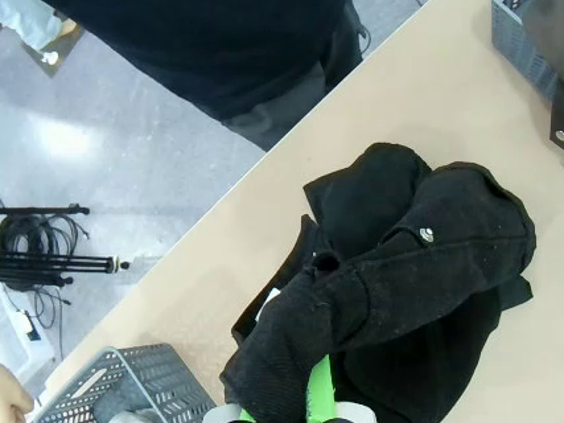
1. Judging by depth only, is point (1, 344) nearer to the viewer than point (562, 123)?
no
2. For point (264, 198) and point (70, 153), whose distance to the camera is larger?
The farther one is point (70, 153).
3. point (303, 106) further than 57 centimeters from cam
yes
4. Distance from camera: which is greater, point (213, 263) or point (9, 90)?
Probably point (9, 90).
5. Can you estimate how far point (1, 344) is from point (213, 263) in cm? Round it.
Around 181 centimeters.
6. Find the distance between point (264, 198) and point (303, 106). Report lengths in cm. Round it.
~26 centimeters
